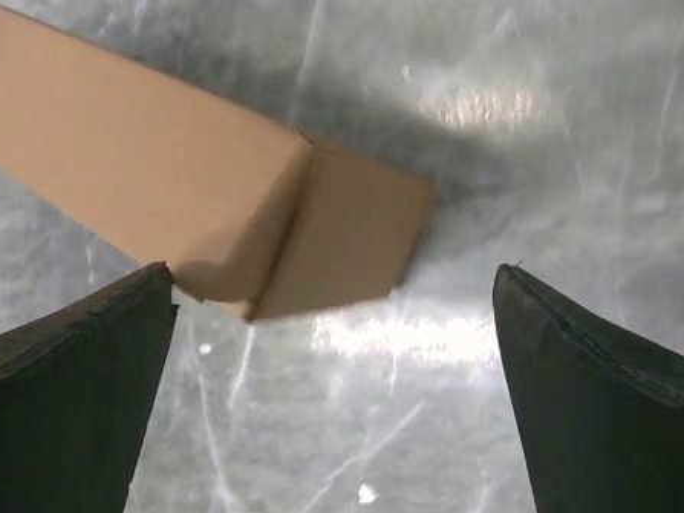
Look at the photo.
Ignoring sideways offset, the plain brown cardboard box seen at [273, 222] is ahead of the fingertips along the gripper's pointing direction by 1.2 centimeters.
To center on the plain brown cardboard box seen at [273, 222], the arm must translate left.
